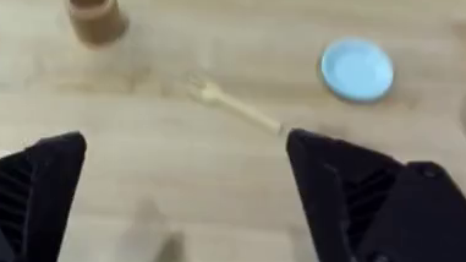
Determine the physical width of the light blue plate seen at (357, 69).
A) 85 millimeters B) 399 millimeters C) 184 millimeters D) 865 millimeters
A) 85 millimeters
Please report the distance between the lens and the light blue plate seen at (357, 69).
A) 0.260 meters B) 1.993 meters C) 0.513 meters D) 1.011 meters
C) 0.513 meters
